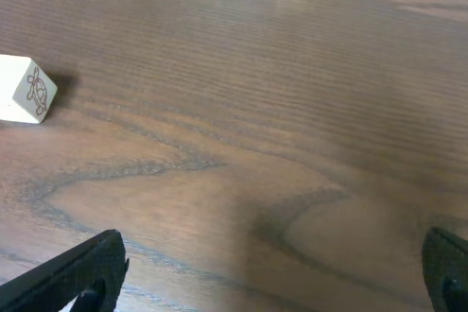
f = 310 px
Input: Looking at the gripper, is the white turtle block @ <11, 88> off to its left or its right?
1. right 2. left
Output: 2. left
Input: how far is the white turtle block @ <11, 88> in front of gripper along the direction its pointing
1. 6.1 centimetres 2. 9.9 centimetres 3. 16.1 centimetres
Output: 2. 9.9 centimetres
